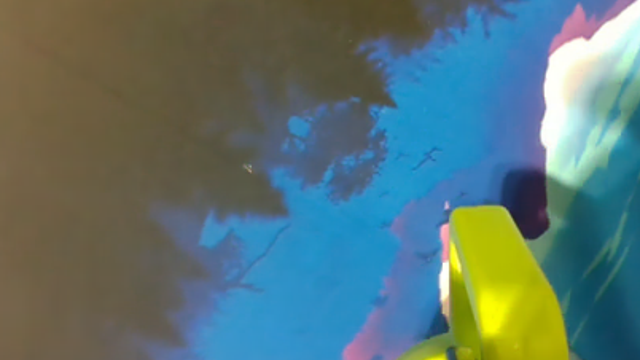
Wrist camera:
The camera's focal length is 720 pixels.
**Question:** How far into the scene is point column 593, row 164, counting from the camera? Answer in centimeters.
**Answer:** About 44.7 centimeters from the camera.

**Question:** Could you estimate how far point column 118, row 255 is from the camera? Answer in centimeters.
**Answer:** I'd estimate 48.0 centimeters.

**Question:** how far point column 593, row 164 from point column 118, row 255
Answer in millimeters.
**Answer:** 311 millimeters

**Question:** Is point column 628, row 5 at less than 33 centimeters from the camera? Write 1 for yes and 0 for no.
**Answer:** 0

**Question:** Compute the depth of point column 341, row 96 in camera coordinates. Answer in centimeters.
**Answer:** Estimated at 46.0 centimeters.

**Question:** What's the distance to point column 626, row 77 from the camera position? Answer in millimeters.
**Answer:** 443 millimeters or so.

